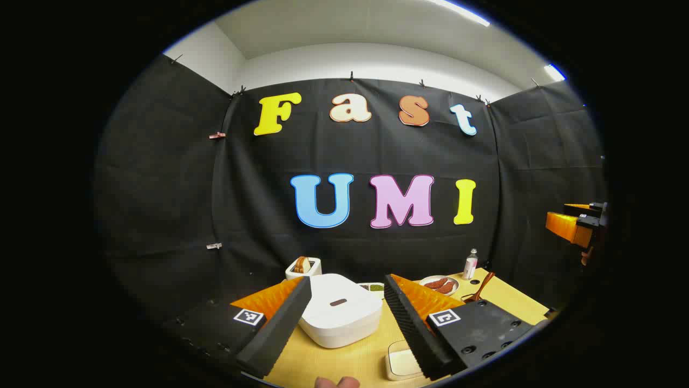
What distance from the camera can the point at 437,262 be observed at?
0.818 meters

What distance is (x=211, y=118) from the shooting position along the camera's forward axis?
746 mm

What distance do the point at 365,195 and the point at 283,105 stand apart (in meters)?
0.787

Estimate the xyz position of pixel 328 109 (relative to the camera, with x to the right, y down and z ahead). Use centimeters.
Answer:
(-9.4, -55.5, 88.7)

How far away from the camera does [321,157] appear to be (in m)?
0.872

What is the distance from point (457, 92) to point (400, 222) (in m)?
1.186

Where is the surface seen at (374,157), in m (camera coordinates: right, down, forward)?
(0.154, -0.216, 0.870)

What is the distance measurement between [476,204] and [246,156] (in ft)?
4.599

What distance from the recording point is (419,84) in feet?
2.881

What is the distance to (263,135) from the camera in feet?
2.877

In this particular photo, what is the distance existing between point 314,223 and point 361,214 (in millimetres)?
243

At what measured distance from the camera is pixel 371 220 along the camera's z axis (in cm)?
85.2

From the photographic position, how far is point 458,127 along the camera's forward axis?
2.771 feet

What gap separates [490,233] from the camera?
2.693 feet

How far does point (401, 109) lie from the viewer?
2.855 feet

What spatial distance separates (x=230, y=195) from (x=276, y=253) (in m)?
0.464

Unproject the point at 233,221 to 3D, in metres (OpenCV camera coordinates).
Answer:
(-0.640, 0.179, 0.840)

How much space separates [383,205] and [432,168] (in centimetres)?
36.1
